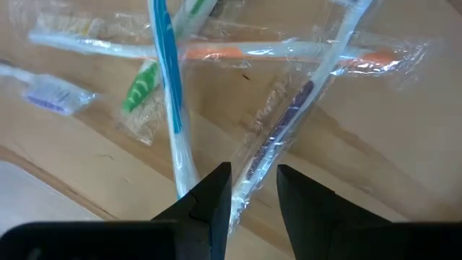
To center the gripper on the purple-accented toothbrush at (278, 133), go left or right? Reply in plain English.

Confirmed: right.

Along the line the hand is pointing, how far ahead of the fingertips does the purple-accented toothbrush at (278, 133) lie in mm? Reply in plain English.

29 millimetres along the approach axis.

